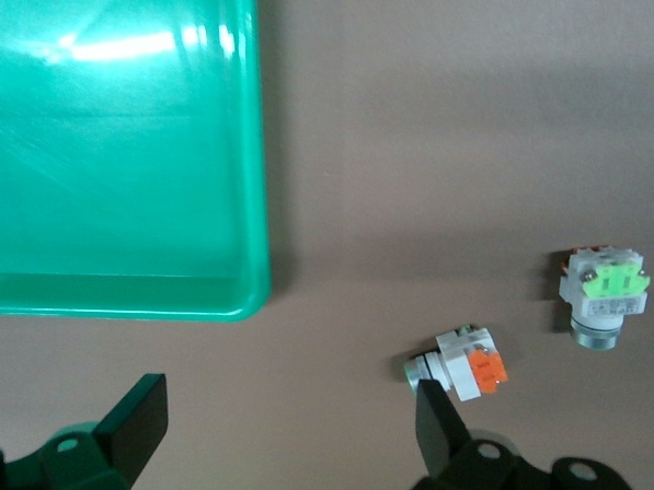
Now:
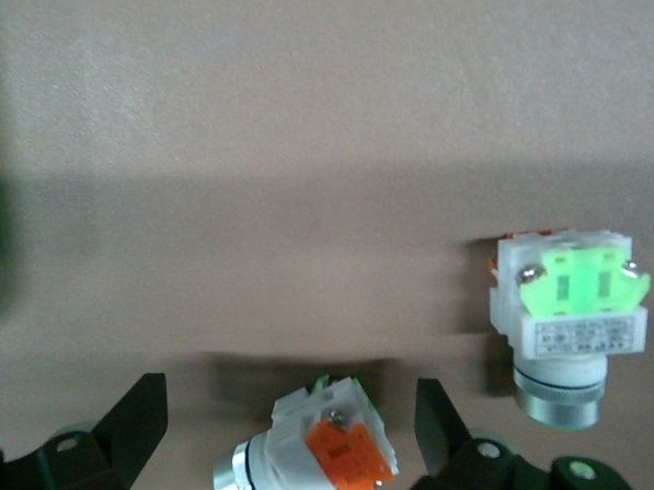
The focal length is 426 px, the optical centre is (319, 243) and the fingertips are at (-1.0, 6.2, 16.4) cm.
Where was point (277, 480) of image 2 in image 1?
[446, 376]
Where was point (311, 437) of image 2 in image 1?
[470, 357]
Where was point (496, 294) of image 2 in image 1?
[565, 281]
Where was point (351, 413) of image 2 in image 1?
[490, 348]
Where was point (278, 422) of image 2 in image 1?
[445, 348]
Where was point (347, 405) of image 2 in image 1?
[488, 343]
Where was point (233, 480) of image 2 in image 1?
[419, 374]
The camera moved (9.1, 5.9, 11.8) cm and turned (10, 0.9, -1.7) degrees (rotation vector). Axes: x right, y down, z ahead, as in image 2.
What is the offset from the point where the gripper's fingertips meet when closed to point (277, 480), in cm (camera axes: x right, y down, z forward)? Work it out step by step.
Same point in image 1: (446, 376)
Lens distortion: small
Corrected for the turn = (446, 376) rotated by (-10, -0.9, 1.7) degrees = (443, 466)
Parallax in x = 443 − 277 = 166 px
Pixels from centre = 443 − 319 = 124 px
Depth = (focal length × move right − pixels from centre × move ahead) / parallax = (426 × 9.1 − 124 × 11.8) / 166 = (3876.6 − 1463.2) / 166 = 2413.4 / 166 = 14.5 cm
Right of the camera = (x − centre x) × depth / focal length = (277 − 319) × 14.5 / 426 = -1.4 cm
Down from the camera = (y − centre y) × depth / focal length = (480 − 243) × 14.5 / 426 = 8.1 cm
From the fingertips = (right, down, depth) − fingertips = (-1.4, 8.1, 14.5) − (-1.0, 6.2, 16.4) = (-0.4, 1.9, -1.9) cm
Between the fingers? no
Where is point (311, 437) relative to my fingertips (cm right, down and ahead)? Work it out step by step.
Same point in image 1: (470, 357)
Lens distortion: small
Corrected for the turn = (470, 357) rotated by (-10, -0.9, 1.7) degrees = (467, 445)
Parallax in x = 467 − 311 = 156 px
Pixels from centre = 467 − 319 = 148 px
Depth = (focal length × move right − pixels from centre × move ahead) / parallax = (426 × 9.1 − 148 × 11.8) / 156 = (3876.6 − 1746.4) / 156 = 2130.2 / 156 = 13.7 cm
Right of the camera = (x − centre x) × depth / focal length = (311 − 319) × 13.7 / 426 = -0.3 cm
Down from the camera = (y − centre y) × depth / focal length = (437 − 243) × 13.7 / 426 = 6.2 cm
From the fingertips = (right, down, depth) − fingertips = (-0.3, 6.2, 13.7) − (-1.0, 6.2, 16.4) = (0.7, 0.0, -2.7) cm
Between the fingers? maybe
